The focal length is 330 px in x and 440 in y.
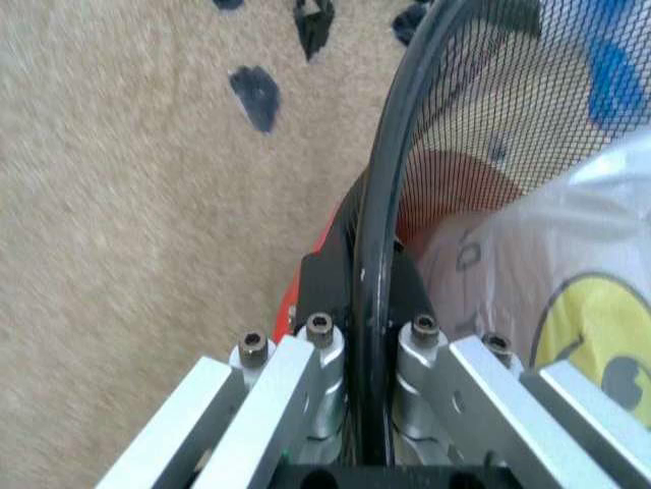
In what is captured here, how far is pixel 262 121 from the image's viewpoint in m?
0.398

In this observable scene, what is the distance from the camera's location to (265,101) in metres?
0.401

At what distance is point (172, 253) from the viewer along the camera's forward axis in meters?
0.354

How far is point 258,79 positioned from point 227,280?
0.185 metres

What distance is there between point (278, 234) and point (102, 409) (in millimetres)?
220

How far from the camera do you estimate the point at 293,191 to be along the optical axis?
0.404m

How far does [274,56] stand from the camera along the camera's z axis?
40.8 centimetres

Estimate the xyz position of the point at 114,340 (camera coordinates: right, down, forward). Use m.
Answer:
(-0.208, 0.069, 0.328)

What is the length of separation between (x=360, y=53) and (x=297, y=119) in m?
0.120

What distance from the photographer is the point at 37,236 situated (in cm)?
31.7

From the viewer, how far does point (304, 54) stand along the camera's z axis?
16.58 inches

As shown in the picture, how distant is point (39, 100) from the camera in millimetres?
327

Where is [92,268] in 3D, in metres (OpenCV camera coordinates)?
(-0.231, 0.015, 0.329)

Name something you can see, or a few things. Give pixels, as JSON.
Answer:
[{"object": "bag", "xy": [529, 265]}]

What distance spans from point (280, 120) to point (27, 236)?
0.889ft
